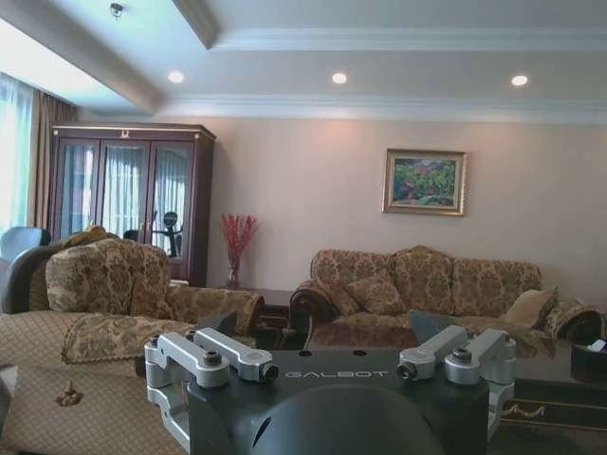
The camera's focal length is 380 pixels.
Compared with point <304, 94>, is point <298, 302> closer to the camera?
yes
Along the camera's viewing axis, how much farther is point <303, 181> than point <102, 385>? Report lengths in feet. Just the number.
7
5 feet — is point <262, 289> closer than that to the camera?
no
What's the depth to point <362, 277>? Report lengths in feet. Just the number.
11
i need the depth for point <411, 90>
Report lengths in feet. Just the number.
11
